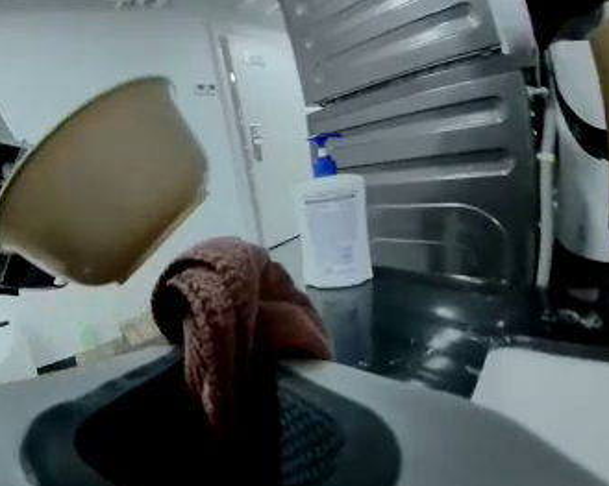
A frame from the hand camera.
farther from lens, point (298, 97) or point (124, 6): Point (298, 97)
distance from camera to the brown cloth at (232, 298): 3.4 in
Euclidean distance the brown cloth at (232, 298) to point (454, 80): 23.9 in
